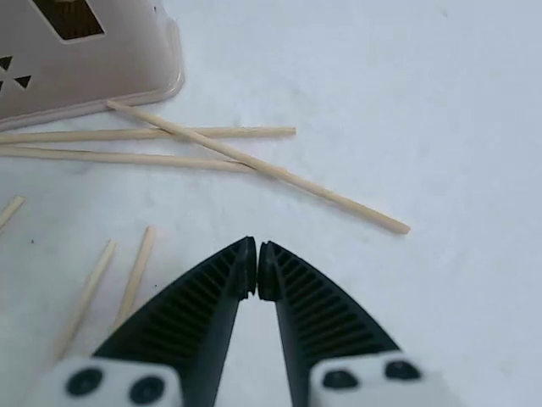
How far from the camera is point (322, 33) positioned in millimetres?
261

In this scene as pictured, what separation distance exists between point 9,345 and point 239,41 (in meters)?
0.224

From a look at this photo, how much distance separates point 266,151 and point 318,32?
98 millimetres

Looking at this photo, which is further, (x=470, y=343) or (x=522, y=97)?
(x=522, y=97)

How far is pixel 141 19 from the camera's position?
19.4cm

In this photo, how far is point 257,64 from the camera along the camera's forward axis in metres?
0.255

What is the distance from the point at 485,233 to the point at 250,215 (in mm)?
127

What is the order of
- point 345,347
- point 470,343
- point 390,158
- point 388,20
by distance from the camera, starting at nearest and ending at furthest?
point 345,347, point 470,343, point 390,158, point 388,20

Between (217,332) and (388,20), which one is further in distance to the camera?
(388,20)

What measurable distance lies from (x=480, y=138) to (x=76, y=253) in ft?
0.784

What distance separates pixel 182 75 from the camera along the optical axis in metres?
0.249

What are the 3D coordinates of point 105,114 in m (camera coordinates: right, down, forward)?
(-0.111, -0.057, 0.245)

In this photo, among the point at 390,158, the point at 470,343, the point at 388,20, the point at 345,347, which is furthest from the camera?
the point at 388,20

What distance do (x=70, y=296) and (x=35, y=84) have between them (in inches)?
4.71

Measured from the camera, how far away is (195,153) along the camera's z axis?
23.1cm

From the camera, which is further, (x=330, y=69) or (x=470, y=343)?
(x=330, y=69)

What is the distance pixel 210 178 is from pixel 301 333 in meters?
0.148

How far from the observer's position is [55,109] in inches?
9.31

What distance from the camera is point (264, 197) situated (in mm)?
218

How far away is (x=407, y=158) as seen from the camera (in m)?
0.223

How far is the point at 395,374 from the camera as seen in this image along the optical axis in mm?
75

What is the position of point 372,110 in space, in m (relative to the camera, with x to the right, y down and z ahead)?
(0.057, -0.058, 0.236)

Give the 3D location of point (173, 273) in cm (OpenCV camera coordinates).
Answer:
(-5.7, 3.7, 20.4)
